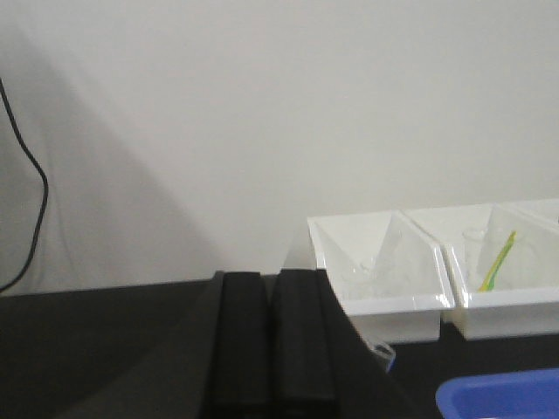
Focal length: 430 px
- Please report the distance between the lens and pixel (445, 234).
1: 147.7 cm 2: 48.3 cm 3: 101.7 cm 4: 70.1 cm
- 4
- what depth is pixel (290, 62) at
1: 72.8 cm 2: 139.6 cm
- 1
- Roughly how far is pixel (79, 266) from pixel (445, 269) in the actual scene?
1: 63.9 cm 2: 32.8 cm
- 1
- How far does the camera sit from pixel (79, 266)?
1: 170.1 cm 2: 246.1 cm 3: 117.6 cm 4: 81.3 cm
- 4
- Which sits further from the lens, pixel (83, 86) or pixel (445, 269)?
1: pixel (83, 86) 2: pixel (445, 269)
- 1
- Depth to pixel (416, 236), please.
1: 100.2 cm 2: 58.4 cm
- 2
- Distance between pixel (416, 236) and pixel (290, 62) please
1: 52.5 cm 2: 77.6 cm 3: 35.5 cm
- 3
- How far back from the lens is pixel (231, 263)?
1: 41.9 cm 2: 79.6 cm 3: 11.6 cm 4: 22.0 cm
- 2
